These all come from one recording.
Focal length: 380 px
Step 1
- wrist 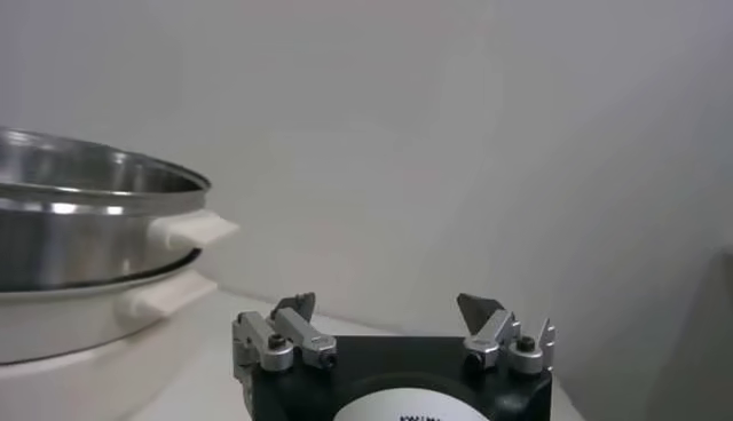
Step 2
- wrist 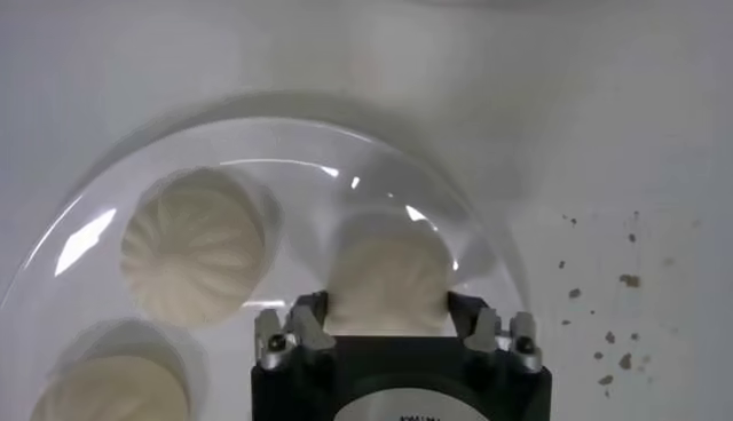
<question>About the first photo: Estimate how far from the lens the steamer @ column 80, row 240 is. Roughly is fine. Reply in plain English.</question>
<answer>The steamer @ column 80, row 240 has a depth from the camera of 26 centimetres.</answer>
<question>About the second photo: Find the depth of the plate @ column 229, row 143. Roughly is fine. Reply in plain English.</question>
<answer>The plate @ column 229, row 143 appears at a camera distance of 22 centimetres.</answer>
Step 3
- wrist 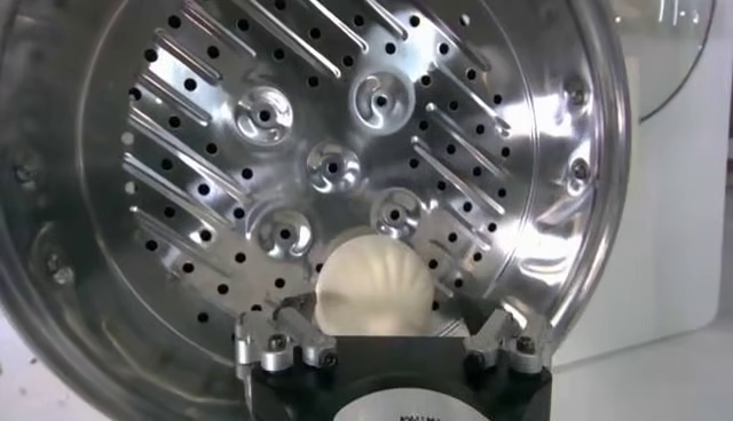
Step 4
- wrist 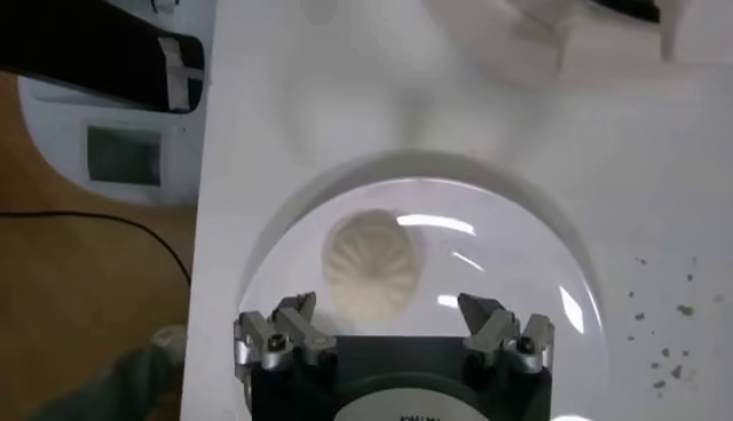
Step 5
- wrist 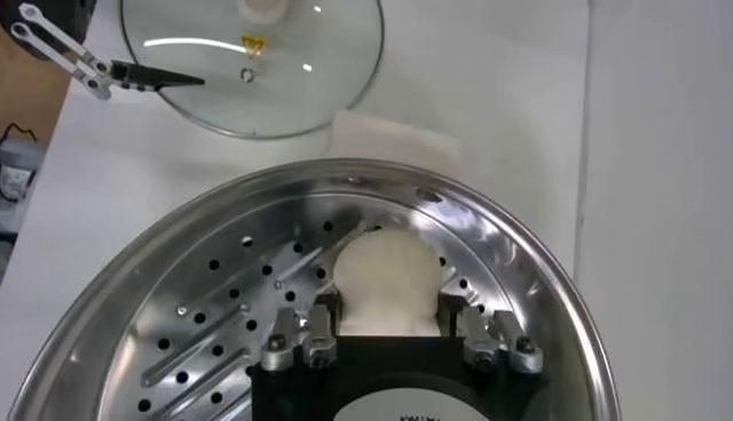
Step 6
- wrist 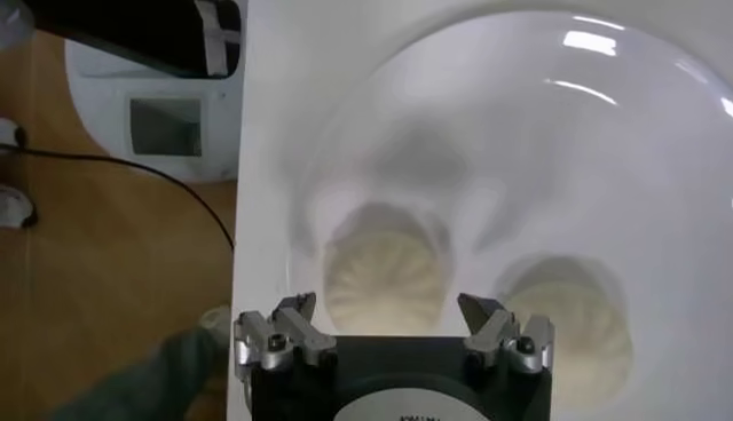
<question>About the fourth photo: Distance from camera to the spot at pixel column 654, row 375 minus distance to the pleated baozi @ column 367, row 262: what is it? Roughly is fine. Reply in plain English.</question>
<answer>Along the viewing axis, the spot at pixel column 654, row 375 lies beyond the pleated baozi @ column 367, row 262 by 5 centimetres.</answer>
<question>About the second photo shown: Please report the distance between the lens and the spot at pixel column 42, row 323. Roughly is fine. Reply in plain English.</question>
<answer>Looking through the camera, the spot at pixel column 42, row 323 is about 22 centimetres away.</answer>
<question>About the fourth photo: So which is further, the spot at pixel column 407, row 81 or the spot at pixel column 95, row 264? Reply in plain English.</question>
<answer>In terms of distance to the camera, between the spot at pixel column 407, row 81 and the spot at pixel column 95, row 264 the larger belongs to the spot at pixel column 95, row 264.</answer>
